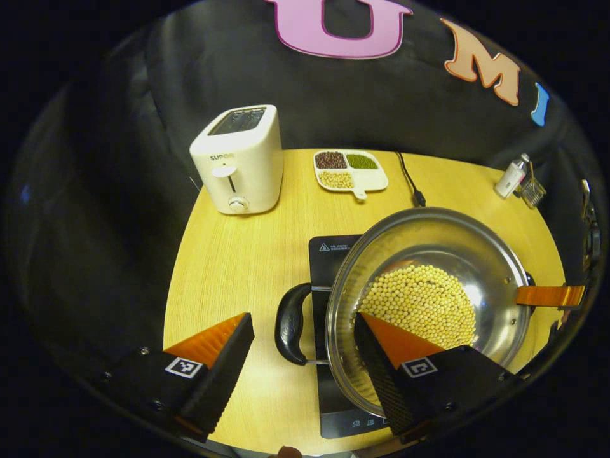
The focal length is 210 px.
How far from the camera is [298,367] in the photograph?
20.0 centimetres

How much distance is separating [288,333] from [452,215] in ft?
0.68

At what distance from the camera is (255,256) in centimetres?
30.3

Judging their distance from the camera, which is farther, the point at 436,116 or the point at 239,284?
the point at 436,116

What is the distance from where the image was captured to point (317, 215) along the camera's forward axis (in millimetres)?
357

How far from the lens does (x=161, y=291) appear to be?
0.41 m

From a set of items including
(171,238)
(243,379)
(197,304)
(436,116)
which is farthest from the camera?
(171,238)

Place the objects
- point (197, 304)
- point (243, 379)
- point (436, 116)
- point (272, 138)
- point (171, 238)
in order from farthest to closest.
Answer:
point (171, 238), point (436, 116), point (272, 138), point (197, 304), point (243, 379)

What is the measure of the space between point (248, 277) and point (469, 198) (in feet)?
1.87

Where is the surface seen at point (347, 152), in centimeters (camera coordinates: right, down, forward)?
(10.6, -21.5, 46.3)

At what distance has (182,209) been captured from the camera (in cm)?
54.4

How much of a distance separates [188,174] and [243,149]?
0.40m

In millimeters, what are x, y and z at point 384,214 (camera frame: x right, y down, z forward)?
(149, -32, 361)

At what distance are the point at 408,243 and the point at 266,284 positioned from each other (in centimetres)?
19.6

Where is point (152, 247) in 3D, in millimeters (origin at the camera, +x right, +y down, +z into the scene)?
(-383, 49, 403)

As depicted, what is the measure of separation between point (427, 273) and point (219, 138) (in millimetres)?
338

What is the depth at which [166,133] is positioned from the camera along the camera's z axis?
393 mm

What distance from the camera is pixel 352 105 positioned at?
38.0cm

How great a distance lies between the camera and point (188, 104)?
343 mm

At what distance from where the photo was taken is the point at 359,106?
0.38 meters

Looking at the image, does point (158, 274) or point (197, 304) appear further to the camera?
point (158, 274)

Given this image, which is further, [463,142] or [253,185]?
[463,142]

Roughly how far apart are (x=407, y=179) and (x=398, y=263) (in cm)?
32.0
